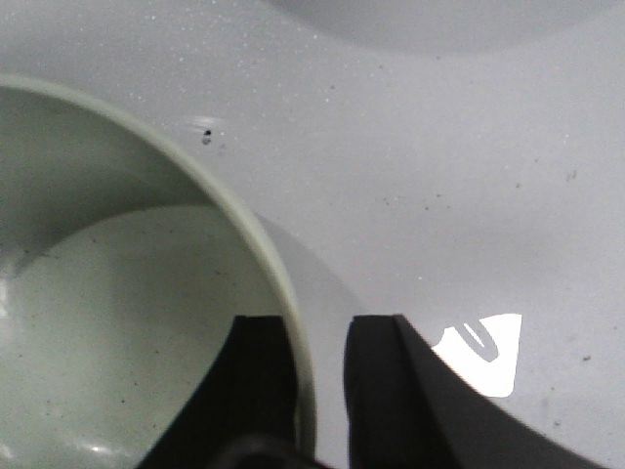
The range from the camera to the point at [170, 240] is 154 millimetres.
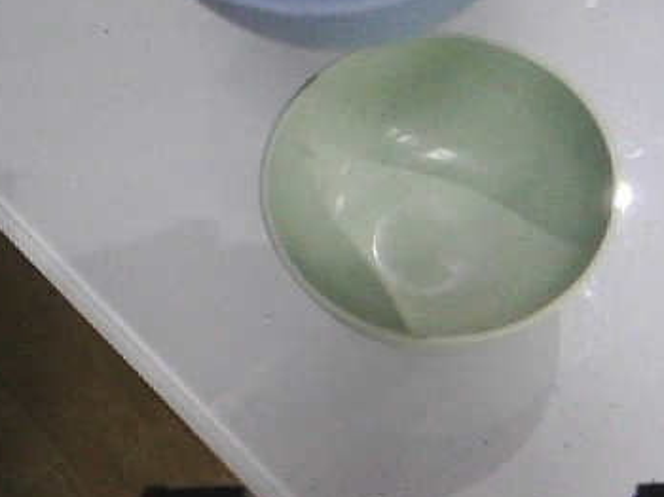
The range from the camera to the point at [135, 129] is 441 millimetres.
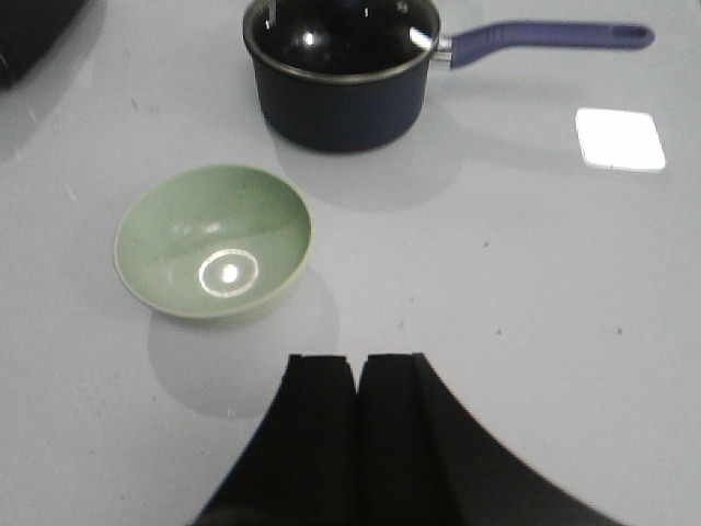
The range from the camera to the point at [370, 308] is 404 millimetres.
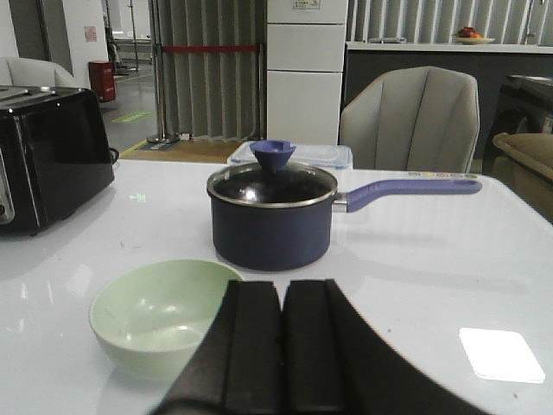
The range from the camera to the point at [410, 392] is 71 millimetres.
